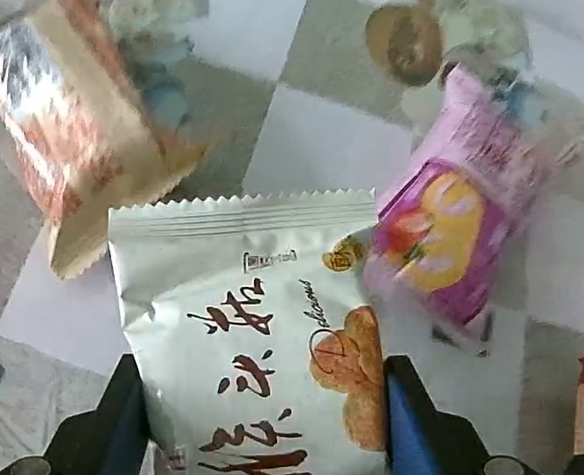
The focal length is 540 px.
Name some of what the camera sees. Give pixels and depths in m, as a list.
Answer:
- cream packet [253,381]: 0.106 m

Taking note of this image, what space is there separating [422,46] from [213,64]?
0.10 metres

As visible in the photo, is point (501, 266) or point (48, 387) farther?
point (501, 266)

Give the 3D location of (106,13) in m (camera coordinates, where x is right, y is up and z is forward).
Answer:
(-0.080, 0.098, 0.213)

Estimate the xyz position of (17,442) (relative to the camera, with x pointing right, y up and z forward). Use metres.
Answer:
(-0.082, -0.062, 0.140)

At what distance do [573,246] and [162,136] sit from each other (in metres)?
0.18

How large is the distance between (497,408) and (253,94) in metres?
0.15

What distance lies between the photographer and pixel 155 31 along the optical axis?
214 millimetres

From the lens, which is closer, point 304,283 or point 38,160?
point 304,283

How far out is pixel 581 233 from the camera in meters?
0.23

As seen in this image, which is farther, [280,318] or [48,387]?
[48,387]

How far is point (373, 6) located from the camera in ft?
0.81

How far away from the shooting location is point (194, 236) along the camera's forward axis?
120 millimetres

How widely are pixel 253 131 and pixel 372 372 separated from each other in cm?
12.3

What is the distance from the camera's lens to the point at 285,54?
224mm

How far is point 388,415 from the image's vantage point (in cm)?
10.5

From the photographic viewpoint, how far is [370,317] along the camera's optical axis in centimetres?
11.5

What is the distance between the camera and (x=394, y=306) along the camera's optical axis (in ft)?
0.62
